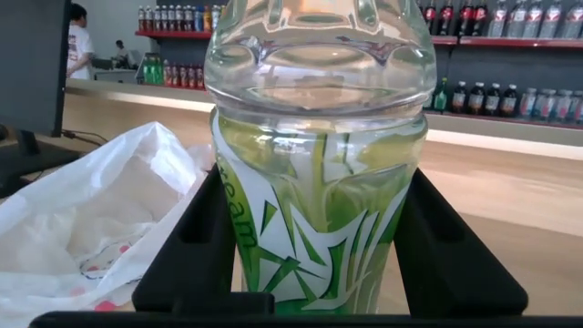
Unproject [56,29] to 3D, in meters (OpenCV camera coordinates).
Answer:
(-0.456, -0.263, 0.573)

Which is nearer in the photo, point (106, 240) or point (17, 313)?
point (17, 313)

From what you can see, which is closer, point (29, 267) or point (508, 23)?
point (29, 267)

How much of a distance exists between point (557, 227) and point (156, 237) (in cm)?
66.0

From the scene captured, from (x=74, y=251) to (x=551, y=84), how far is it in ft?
7.851

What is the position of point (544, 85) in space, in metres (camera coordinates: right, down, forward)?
(1.534, -0.485, 1.797)

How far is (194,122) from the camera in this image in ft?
2.379

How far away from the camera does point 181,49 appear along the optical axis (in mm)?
2501

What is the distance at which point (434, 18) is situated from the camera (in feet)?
5.680

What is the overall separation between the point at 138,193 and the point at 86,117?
551mm

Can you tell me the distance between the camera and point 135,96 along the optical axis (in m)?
0.657

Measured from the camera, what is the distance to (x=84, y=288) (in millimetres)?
319

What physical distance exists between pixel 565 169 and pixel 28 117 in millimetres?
1008

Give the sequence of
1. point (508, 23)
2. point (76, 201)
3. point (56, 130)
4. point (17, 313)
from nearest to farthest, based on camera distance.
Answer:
point (17, 313) < point (76, 201) < point (56, 130) < point (508, 23)

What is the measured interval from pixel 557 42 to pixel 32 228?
7.273 feet

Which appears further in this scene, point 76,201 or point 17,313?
point 76,201

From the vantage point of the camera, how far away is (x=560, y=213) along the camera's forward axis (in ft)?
1.716

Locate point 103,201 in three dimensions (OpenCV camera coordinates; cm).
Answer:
(-27.1, 5.3, 42.6)

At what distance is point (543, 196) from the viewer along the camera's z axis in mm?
518

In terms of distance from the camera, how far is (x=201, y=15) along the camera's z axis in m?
2.083

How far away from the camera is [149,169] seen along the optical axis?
0.472 metres

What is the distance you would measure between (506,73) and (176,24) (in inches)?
88.04

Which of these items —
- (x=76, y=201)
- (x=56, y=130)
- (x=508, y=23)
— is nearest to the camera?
(x=76, y=201)
